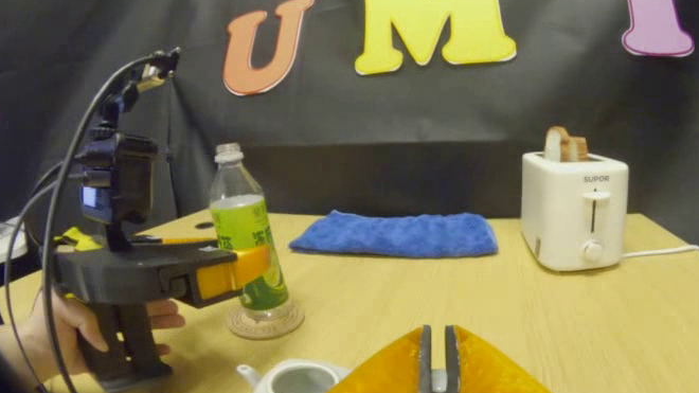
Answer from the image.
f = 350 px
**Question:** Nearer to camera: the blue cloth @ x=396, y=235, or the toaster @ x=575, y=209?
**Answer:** the toaster

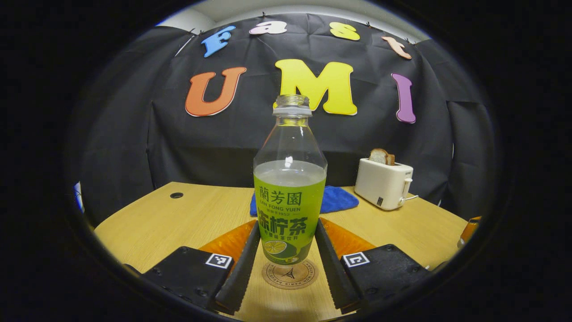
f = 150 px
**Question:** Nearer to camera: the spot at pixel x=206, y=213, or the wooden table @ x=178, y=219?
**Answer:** the wooden table @ x=178, y=219

